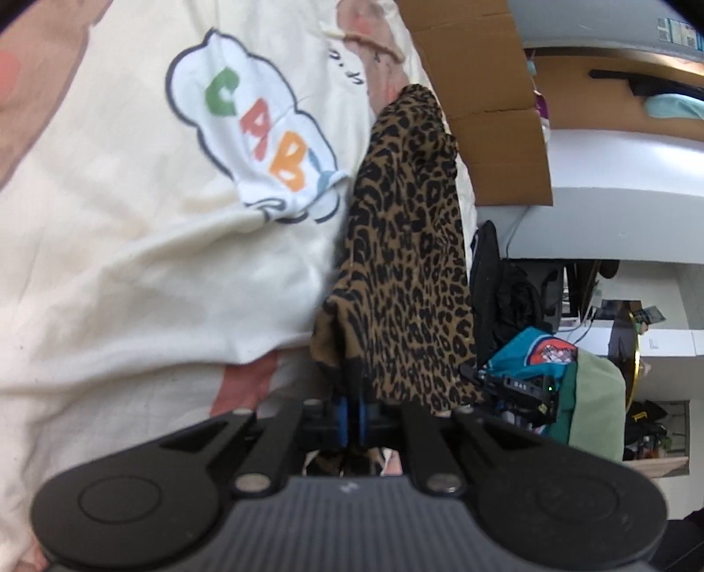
- Check whether the leopard-print garment @ (405, 264) lies at a greater depth than the cardboard box @ (488, 100). Return a boolean.
- False
- Estimate the distance that separates the cream bedspread @ (131, 229) and the leopard-print garment @ (405, 264).
- ~0.254 m.
- What is the distance between the camera and the cream bedspread @ (131, 229)?
- ~0.109 m.
- Is the distance from the camera to the spot at pixel (544, 346) greater than the distance to the spot at pixel (375, 195)? Return a boolean.
- True
- how far away is the spot at pixel (296, 238) from the camera in this shot
- ~0.199 m.
- Work out whether the spot at pixel (163, 227) or the spot at pixel (504, 199) is the more distant one.
- The spot at pixel (504, 199).
- How much farther away does the spot at pixel (513, 286) sit than the spot at pixel (378, 155)?
- ~0.570 m.
